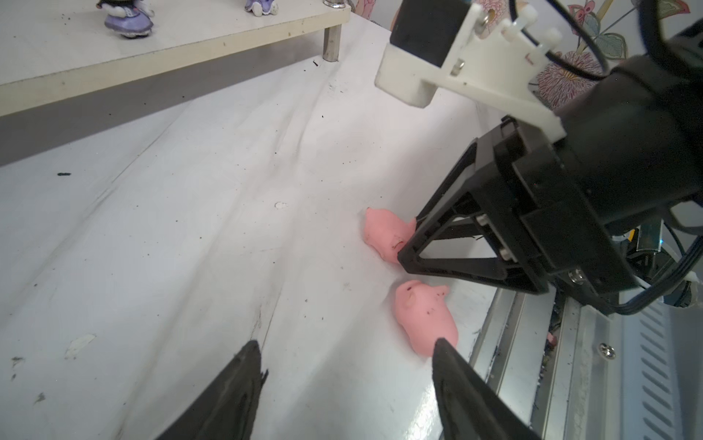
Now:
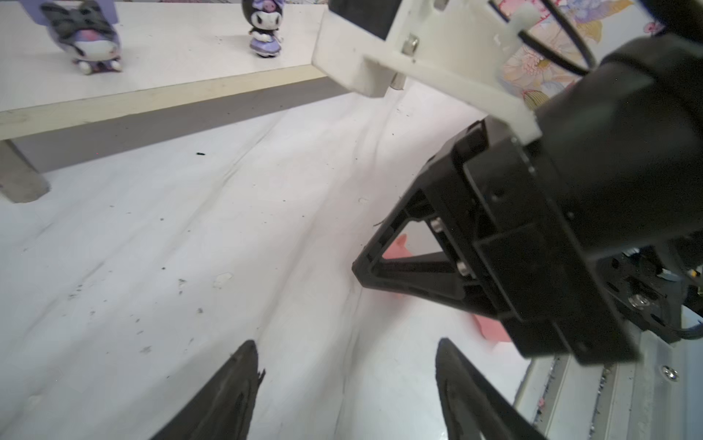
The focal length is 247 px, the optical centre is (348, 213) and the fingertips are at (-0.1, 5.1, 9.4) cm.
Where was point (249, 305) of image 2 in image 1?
[116, 373]
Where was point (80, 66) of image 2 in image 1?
out of view
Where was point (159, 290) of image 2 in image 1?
out of view
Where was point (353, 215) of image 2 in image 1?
[266, 226]
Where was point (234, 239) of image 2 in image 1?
[103, 284]
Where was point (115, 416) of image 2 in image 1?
out of view
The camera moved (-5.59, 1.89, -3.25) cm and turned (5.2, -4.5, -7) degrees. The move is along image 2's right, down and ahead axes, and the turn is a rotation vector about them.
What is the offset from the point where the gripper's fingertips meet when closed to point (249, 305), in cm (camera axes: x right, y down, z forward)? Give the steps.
In image 1: (116, 373)
Lens distortion: small
Without the rotation = (116, 373) rotated by (-5.2, 4.5, 7) degrees = (120, 365)
Shift in x = 120 - 249 = -129 px
Pixels from centre = 120 - 348 = -228 px
Depth = (focal length · move right - pixels from centre · move ahead) / shift = (247 · (-5.59) - (-228) · (-3.25)) / (-129) = (-1380.73 - 741) / (-129) = -2121.73 / (-129) = 16.4 cm
Right of the camera ≈ -6.5 cm
Down from the camera ≈ 5.7 cm
From the fingertips = (right, down, depth) - fingertips = (-6.5, 5.7, 16.4) - (-0.1, 5.1, 9.4) = (-6.4, 0.6, 7.0) cm
Between the fingers? no
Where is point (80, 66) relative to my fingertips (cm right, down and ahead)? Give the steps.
In image 1: out of view, so can't triangulate
Depth by eye ≈ 17.6 cm
Right of the camera ≈ -19.1 cm
Down from the camera ≈ -9.8 cm
From the fingertips = (right, down, depth) - fingertips = (-19.1, -9.8, 17.6) - (-0.1, 5.1, 9.4) = (-19.0, -14.9, 8.2) cm
Between the fingers? no
